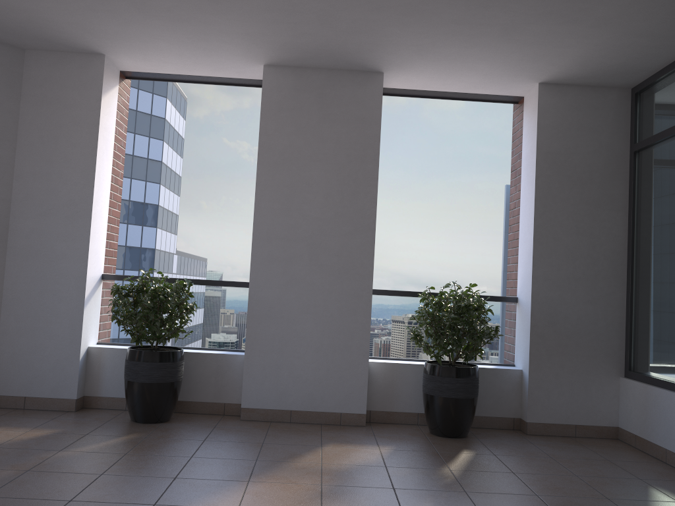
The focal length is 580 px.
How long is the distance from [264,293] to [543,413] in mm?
2452

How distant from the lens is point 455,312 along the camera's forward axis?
443cm

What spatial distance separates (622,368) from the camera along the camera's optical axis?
4.76 m

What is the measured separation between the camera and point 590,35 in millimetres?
3987

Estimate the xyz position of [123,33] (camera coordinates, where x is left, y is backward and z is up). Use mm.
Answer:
(1603, -4380, 1642)

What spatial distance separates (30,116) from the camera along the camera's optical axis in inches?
187

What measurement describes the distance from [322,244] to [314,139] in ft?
2.86

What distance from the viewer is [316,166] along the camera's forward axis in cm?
480

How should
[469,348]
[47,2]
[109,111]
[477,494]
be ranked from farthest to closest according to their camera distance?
[109,111], [469,348], [47,2], [477,494]

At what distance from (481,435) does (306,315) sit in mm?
1666

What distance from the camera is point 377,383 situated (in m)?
4.85

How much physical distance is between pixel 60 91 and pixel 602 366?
16.3 ft

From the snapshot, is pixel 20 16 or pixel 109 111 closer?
pixel 20 16

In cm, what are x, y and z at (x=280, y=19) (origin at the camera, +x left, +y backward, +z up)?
(39, -400, 160)

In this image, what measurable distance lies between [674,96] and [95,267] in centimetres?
472

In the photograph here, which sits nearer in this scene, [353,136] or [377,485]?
[377,485]

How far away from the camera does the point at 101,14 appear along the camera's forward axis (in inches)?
161

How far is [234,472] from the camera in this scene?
336cm

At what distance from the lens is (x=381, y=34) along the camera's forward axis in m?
4.15

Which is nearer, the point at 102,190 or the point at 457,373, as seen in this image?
the point at 457,373

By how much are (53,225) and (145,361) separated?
1392 millimetres

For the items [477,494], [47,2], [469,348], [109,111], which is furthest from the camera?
[109,111]

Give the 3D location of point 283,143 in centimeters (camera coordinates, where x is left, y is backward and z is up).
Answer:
(45, -480, 90)
